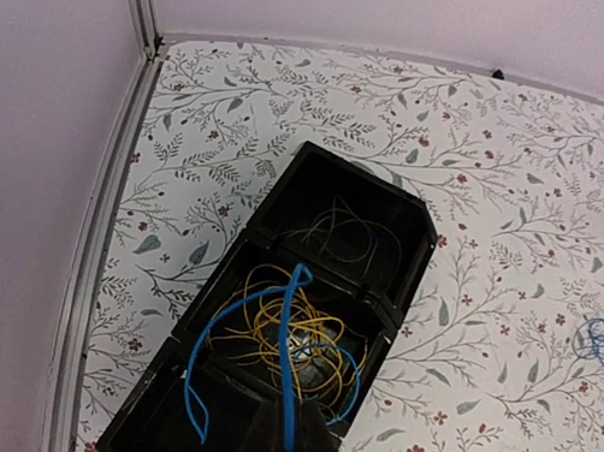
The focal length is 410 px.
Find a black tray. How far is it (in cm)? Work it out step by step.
Position in the image: (343, 220)
Edge pixels: (280, 178), (422, 273)
Apparent span = sqrt((422 - 280)^2 + (273 - 178)^2) = 171 px
Real span: about 18.1 cm
Depth = focal length * real span / apparent span = 410 * 18.1 / 171 = 43.4 cm
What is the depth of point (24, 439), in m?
0.337
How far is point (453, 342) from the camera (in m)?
0.417
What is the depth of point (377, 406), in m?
0.380
